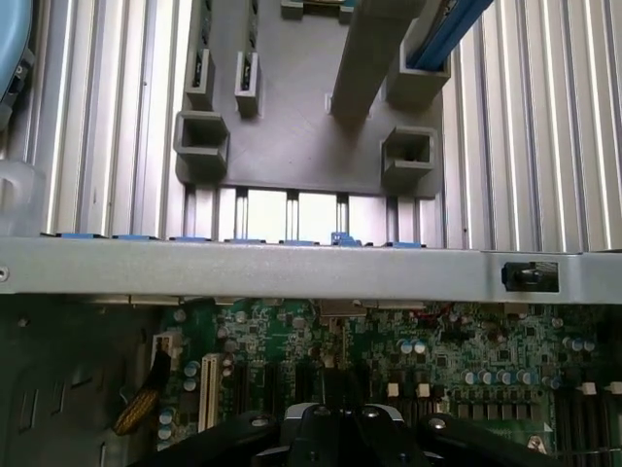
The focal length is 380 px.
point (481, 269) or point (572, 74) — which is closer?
point (481, 269)

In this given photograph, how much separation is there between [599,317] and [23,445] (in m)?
0.348

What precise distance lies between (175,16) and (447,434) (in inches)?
13.83

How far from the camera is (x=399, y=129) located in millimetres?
266

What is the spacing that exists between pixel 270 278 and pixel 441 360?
196mm

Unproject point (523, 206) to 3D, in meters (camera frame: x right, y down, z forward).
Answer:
(0.174, -0.026, 0.311)

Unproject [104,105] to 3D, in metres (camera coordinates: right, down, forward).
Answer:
(-0.163, -0.105, 0.300)

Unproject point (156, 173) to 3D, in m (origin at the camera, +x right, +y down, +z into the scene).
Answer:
(-0.119, -0.050, 0.295)

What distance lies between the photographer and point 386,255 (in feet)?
0.400

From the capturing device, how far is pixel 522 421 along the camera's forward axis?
26.4 centimetres

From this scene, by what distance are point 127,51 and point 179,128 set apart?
0.363 feet

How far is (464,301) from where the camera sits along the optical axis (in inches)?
4.81

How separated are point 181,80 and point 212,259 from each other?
0.244 meters

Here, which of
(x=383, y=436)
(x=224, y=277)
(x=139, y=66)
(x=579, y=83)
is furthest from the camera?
(x=579, y=83)

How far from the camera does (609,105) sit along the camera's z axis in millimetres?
331

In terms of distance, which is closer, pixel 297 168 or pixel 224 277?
pixel 224 277

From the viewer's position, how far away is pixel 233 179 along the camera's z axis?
0.960 ft

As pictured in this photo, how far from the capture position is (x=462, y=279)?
0.402 ft

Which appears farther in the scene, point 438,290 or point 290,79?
point 290,79

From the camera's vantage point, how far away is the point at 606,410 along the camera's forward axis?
10.45 inches

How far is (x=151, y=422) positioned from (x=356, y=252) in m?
0.207

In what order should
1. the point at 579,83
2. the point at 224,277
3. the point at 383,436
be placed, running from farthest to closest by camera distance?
1. the point at 579,83
2. the point at 224,277
3. the point at 383,436

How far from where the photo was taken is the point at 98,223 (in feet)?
0.933
